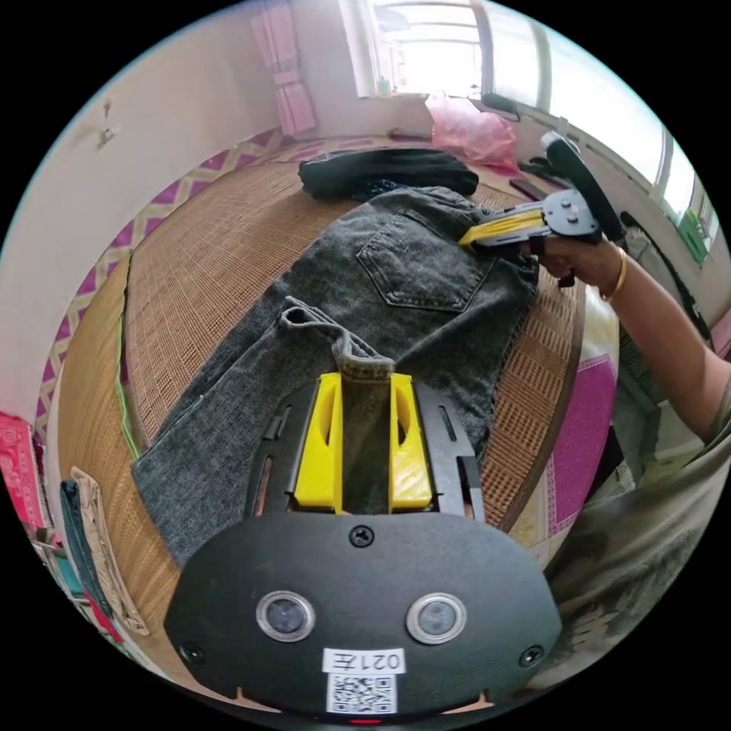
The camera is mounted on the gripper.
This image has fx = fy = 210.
Distance from pixel [227, 276] to pixel [503, 403]? Give it in cm. Roughly is fine. Write numbers in words.
fifty-five centimetres
Compared with pixel [503, 403], is pixel [227, 276] farther from the camera? Write 1 for yes and 0 for no.
1
Calculate the distance from pixel [268, 403] to pixel [456, 205]. Give it in cm. Roughly is fine. Write numbers in words.
forty-seven centimetres
Give the depth of pixel [539, 312] relative to the camera. Give it in cm. Roughly is fine. Write numbers in words.
twenty-seven centimetres
What depth does the camera see pixel [268, 403] at? Give it in cm. Roughly is fine. Write numbers in words.
twenty-five centimetres
At what distance from the camera does pixel [456, 205] appear? Give it in cm. Roughly is fine. Write numbers in words.
thirty-two centimetres
